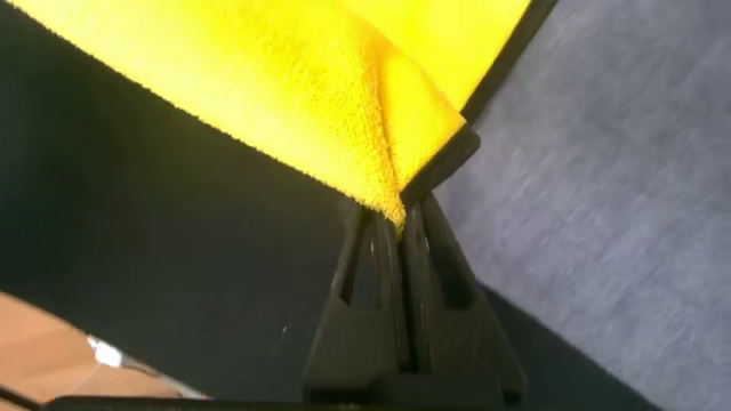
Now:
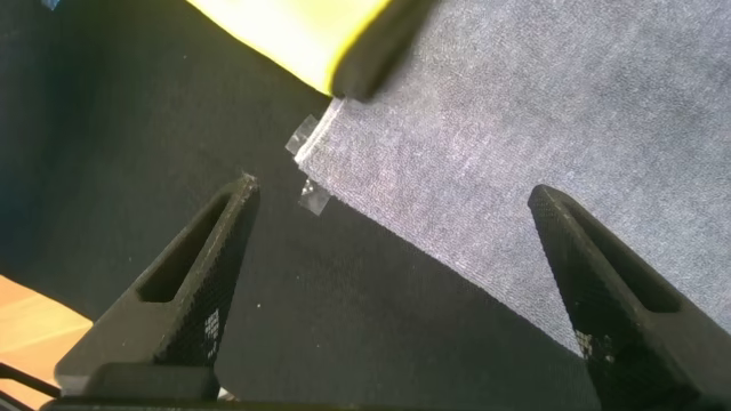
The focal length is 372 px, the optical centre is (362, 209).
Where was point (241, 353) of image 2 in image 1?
[263, 378]
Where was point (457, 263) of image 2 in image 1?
[509, 289]
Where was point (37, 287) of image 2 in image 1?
[34, 302]
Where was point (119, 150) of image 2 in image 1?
[131, 154]
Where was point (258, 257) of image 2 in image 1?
[286, 277]
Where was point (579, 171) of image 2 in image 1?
[651, 195]
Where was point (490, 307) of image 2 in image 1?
[541, 337]
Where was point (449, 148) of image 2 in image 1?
[508, 166]
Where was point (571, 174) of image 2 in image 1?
[642, 197]
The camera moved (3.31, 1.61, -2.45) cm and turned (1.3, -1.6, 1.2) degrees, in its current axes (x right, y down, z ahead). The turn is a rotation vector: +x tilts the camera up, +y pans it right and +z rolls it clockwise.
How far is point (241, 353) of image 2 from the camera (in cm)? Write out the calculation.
In image 1: (263, 378)
Lens distortion: small
Without the rotation = (263, 378) rotated by (-1.3, 1.6, -1.2) degrees = (277, 389)
Parallax in x = 277 - 241 = 36 px
Pixels from centre = 277 - 362 = -85 px
Depth = (focal length * move right - pixels from centre * move ahead) / parallax = (372 * 3.31 - (-85) * (-2.45)) / 36 = (1231.32 - 208.25) / 36 = 1023.07 / 36 = 28.4 cm
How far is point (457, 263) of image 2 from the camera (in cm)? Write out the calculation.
In image 1: (509, 289)
Lens distortion: small
Without the rotation = (509, 289) rotated by (-1.3, 1.6, -1.2) degrees = (524, 296)
Parallax in x = 524 - 457 = 67 px
Pixels from centre = 524 - 362 = 162 px
Depth = (focal length * move right - pixels from centre * move ahead) / parallax = (372 * 3.31 - 162 * (-2.45)) / 67 = (1231.32 - (-396.9)) / 67 = 1628.22 / 67 = 24.3 cm
